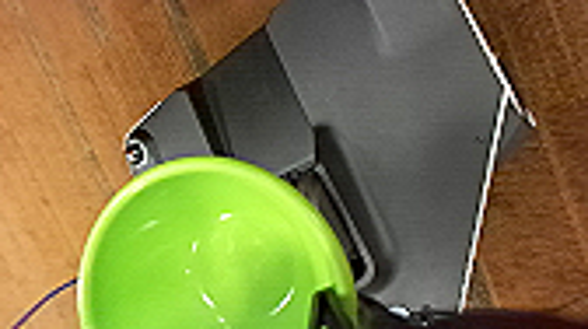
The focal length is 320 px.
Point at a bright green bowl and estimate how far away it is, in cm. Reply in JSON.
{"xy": [211, 253], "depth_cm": 16.0}
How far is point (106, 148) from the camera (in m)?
1.106
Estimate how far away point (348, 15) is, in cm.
40.6
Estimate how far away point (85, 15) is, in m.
0.973
